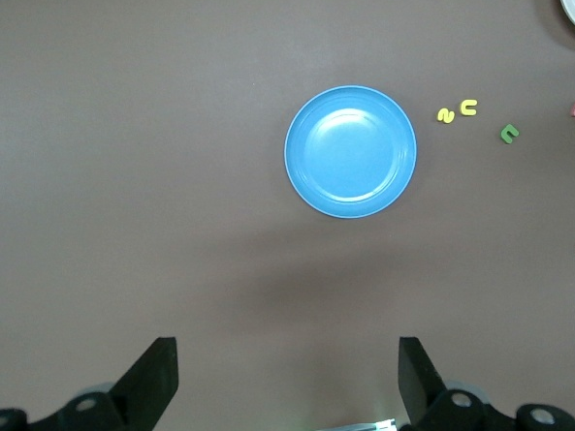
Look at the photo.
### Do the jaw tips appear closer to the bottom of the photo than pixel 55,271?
yes

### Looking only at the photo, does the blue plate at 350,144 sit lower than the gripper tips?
no

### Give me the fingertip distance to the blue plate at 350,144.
~447 mm

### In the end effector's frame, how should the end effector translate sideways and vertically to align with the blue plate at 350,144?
right by 67 mm, up by 114 mm

